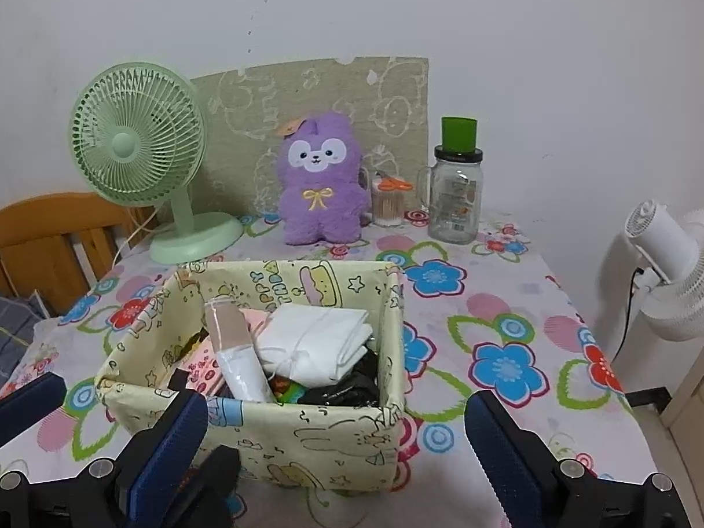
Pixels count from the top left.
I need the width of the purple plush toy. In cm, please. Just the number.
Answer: 12.1
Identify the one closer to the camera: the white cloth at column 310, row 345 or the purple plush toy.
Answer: white cloth
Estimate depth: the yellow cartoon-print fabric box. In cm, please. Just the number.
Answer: 19.1
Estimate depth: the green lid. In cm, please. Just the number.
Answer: 43.1
